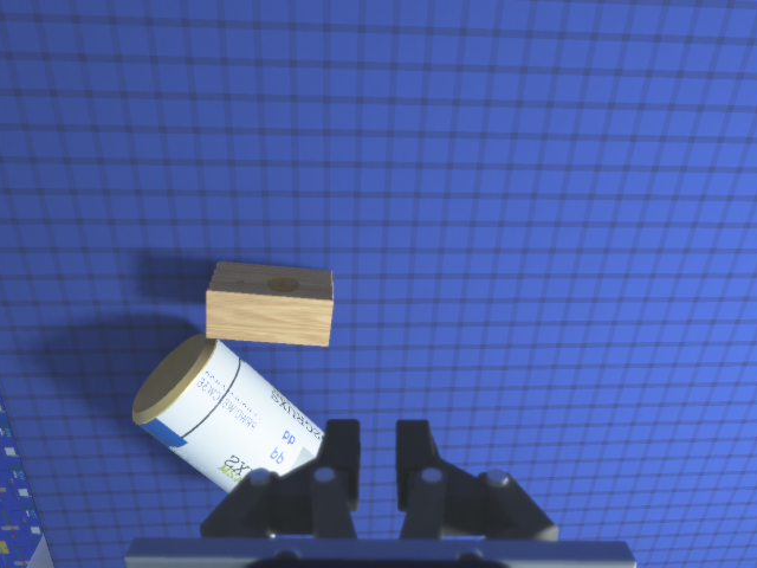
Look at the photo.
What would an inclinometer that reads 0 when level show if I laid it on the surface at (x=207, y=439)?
about 7°
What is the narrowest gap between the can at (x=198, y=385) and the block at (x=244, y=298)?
about 0.8cm
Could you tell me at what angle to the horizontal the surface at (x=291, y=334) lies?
about 0°
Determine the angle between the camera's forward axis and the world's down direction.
about 27°
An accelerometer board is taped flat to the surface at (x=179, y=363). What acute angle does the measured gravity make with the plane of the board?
about 0°
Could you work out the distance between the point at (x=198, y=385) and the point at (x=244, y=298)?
about 5.3cm
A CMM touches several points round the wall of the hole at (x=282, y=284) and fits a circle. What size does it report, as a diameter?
about 1.9cm
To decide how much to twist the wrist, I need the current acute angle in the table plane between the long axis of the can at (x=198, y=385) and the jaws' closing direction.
about 52°
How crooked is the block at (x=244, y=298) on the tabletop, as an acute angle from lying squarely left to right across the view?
about 8°
